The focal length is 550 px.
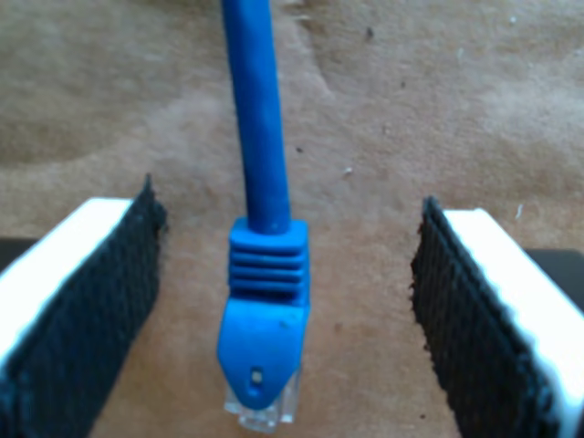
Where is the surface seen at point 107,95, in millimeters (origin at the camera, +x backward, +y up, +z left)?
(-88, 19, 30)

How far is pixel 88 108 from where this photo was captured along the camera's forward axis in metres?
0.088

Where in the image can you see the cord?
[257,109]

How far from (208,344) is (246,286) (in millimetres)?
20

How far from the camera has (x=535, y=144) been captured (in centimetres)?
9.4

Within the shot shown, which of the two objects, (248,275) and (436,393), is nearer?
(248,275)

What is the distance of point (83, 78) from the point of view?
0.285 feet

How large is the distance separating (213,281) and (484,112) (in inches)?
2.15

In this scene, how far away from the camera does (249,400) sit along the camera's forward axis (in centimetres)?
8.9

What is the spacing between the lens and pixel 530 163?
0.312 feet

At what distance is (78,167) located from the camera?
91 millimetres

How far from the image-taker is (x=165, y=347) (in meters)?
0.103

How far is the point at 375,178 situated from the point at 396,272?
1.8 centimetres

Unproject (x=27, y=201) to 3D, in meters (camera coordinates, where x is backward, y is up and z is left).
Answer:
(-0.093, 0.003, 0.045)

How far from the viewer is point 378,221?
0.319 ft

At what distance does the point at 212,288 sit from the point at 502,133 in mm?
57
